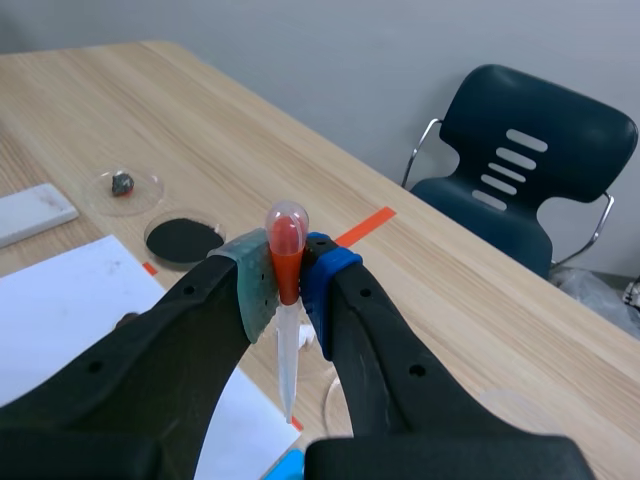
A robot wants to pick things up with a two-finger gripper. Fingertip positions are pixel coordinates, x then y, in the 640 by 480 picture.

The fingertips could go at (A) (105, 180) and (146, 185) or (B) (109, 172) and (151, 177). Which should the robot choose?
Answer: A

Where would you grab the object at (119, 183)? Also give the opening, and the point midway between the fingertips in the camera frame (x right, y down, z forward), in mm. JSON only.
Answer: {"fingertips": [[103, 189], [143, 185]], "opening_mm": 45, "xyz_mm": [-254, -64, 488]}

